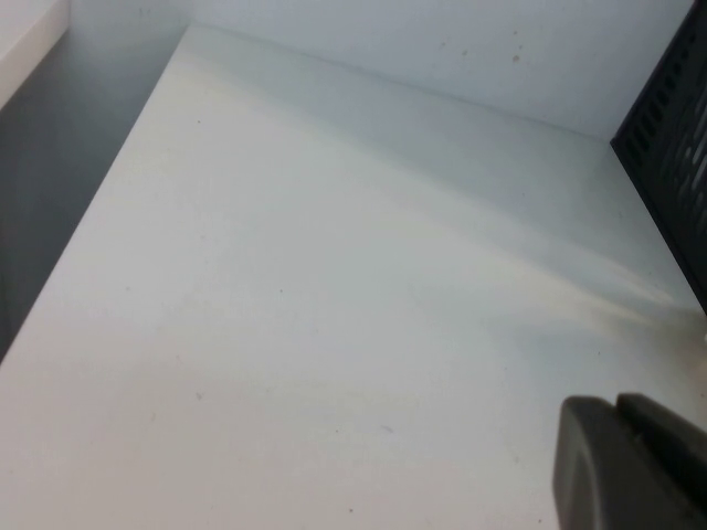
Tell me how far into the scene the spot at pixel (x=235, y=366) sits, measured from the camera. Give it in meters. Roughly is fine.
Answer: 0.30
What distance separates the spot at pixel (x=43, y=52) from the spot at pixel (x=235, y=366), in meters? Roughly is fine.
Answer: 0.33
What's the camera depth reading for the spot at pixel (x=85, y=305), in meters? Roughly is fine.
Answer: 0.30
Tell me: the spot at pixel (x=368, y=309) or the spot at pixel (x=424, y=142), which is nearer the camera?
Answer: spot at pixel (x=368, y=309)
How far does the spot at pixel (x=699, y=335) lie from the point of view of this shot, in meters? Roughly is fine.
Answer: 0.43
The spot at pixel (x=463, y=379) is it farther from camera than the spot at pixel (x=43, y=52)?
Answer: no
